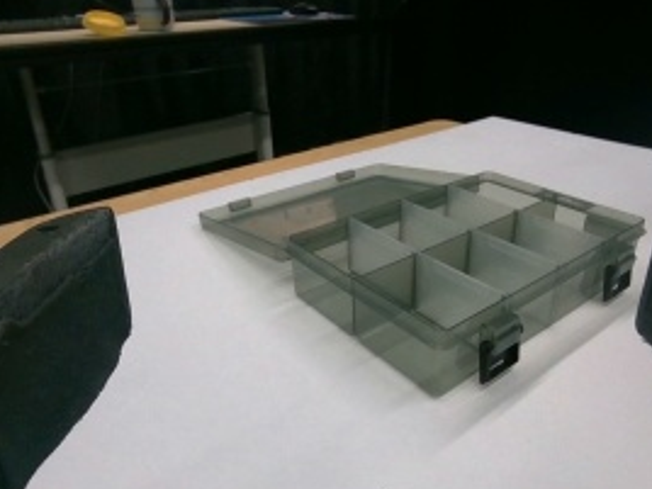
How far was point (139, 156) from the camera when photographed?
1.824m

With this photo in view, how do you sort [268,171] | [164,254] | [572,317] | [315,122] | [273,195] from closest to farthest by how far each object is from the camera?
[572,317]
[164,254]
[273,195]
[268,171]
[315,122]

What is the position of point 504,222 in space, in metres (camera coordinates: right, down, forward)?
(0.121, -0.015, 0.352)

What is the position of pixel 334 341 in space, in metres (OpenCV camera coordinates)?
(0.005, 0.056, 0.301)

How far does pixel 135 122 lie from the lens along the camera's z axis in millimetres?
2169

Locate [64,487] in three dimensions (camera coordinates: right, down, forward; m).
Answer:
(-0.108, 0.100, 0.220)

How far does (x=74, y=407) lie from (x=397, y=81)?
1.760 m

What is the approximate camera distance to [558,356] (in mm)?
281

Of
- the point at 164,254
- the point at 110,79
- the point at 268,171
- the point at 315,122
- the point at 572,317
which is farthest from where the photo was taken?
the point at 315,122

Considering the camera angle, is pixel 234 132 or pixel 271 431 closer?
pixel 271 431

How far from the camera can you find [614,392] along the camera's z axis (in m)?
0.255

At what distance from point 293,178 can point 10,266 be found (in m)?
0.491

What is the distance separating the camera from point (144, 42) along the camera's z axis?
3.944ft

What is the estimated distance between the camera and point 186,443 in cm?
23.9

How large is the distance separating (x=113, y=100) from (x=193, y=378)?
81.51 inches

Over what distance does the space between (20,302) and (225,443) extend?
0.195 metres

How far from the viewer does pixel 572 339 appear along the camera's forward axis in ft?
0.964

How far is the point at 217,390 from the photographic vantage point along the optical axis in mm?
270

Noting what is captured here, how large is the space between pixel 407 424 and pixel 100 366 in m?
0.194

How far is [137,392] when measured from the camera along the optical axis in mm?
270

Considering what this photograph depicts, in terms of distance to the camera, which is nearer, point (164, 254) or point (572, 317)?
point (572, 317)

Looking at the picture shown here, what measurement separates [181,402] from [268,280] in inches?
4.76

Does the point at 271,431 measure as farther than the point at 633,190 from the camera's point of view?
No
